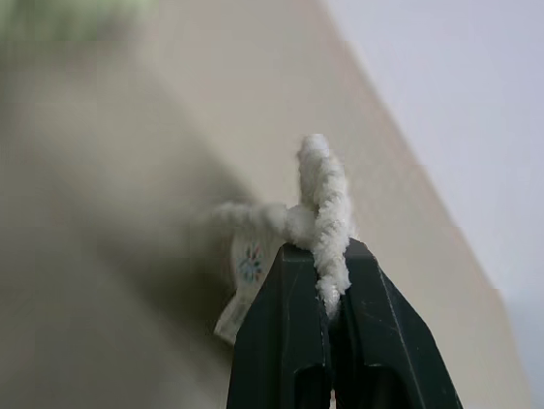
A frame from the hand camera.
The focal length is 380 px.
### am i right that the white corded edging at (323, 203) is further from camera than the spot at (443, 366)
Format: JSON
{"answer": true}

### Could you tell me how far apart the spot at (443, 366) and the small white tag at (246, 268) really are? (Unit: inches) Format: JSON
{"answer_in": 2.9}

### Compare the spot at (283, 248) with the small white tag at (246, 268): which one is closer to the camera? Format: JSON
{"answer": "spot at (283, 248)"}

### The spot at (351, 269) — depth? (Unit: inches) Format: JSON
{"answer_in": 2.8}

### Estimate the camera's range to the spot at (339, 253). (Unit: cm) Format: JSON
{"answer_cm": 7.4}

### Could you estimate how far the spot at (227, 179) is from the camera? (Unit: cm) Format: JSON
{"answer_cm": 21.3}

